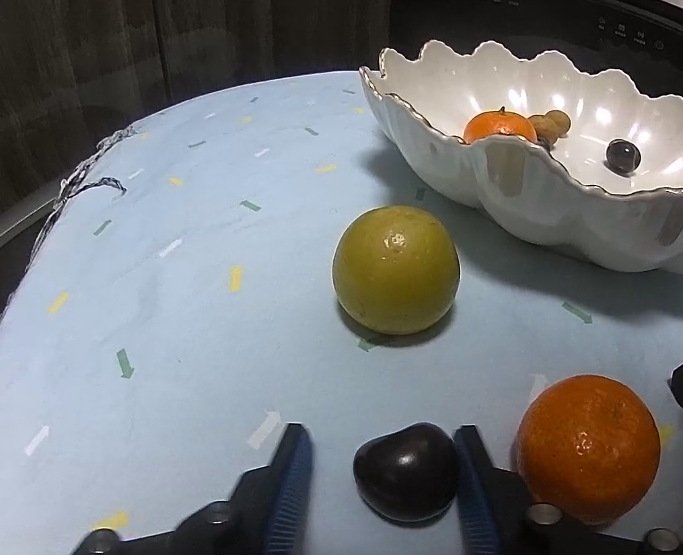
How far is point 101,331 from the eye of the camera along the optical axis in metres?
0.163

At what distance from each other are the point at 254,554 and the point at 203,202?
213 millimetres

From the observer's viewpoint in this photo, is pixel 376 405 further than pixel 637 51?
No

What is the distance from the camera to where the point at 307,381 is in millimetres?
143

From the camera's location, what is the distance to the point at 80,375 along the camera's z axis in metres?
0.145

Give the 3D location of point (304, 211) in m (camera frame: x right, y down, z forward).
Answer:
(-0.021, -0.036, 0.226)

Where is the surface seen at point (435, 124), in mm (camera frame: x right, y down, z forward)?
(65, -113, 281)

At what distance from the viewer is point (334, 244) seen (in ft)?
0.664

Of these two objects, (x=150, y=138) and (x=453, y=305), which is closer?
(x=453, y=305)

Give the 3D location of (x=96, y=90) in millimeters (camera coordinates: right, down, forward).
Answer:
(-307, -242, 414)

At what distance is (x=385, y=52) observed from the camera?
261mm

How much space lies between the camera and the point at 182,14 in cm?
44.0

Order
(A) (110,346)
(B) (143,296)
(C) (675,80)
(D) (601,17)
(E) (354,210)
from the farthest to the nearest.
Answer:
(D) (601,17), (C) (675,80), (E) (354,210), (B) (143,296), (A) (110,346)

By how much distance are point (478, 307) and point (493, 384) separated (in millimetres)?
39

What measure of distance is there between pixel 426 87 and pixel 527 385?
0.237m

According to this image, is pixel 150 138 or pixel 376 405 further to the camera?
pixel 150 138

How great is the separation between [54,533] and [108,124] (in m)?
0.500

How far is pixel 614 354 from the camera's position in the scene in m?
0.143

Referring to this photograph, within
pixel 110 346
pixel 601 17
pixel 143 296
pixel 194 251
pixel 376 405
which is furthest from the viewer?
pixel 601 17

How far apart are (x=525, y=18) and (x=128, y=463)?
666 mm

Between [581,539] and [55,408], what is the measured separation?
0.179 m

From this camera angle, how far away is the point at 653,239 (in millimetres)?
127

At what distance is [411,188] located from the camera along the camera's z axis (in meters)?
0.244
